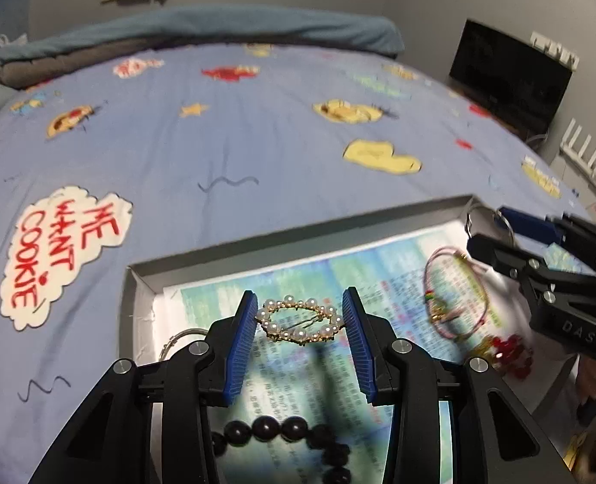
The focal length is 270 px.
Tell me the distance between the camera and the surface at [209, 35].
[1] 0.074m
[2] 0.318m
[3] 0.659m
[4] 0.154m
[3] 0.659m
Tell me the distance between the camera and the surface at [347, 23].
[1] 0.539m
[2] 0.769m
[2] 0.769m
Tell me the distance between the camera and the surface at [273, 251].
[1] 0.731m
[2] 0.355m
[3] 0.172m
[3] 0.172m
Tell me the distance between the camera and the surface at [248, 137].
[1] 0.138m
[2] 0.064m
[3] 0.636m
[4] 0.296m
[4] 0.296m
Tell me the distance between the camera and the surface at [473, 143].
[1] 0.198m
[2] 0.410m
[3] 0.095m
[4] 0.046m
[2] 0.410m
Tell me the distance between the camera and the surface at [144, 273].
[1] 0.098m
[2] 0.145m
[2] 0.145m
